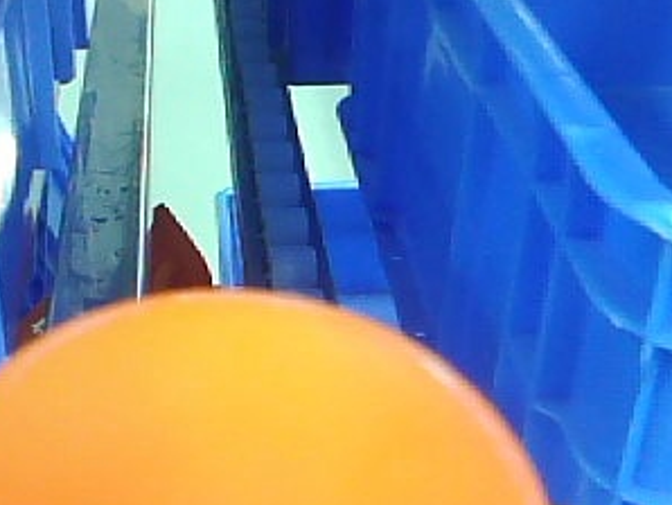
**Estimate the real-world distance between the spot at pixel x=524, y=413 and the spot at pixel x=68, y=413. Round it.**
0.23 meters

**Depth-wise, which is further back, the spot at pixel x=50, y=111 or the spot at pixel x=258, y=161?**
the spot at pixel x=258, y=161

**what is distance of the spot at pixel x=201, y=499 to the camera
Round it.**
0.08 meters

